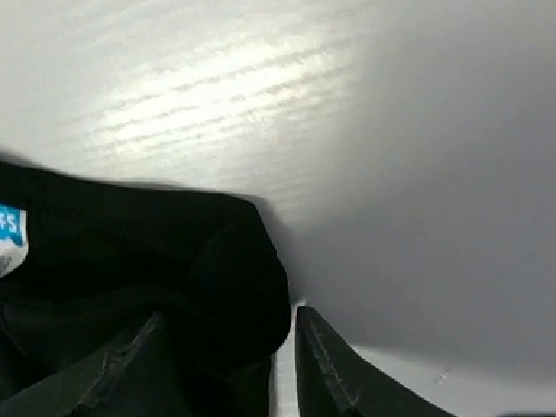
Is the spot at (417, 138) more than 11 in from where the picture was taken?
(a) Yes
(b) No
(b) No
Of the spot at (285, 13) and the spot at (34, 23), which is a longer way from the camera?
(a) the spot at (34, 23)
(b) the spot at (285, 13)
(a) the spot at (34, 23)
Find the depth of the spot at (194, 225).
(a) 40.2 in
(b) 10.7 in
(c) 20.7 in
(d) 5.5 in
(d) 5.5 in
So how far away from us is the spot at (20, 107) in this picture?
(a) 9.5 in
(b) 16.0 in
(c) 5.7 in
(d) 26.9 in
(c) 5.7 in
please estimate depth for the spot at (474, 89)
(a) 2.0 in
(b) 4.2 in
(b) 4.2 in
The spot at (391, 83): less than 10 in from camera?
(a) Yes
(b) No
(a) Yes
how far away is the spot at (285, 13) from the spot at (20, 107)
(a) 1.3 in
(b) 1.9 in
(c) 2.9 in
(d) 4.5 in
(c) 2.9 in
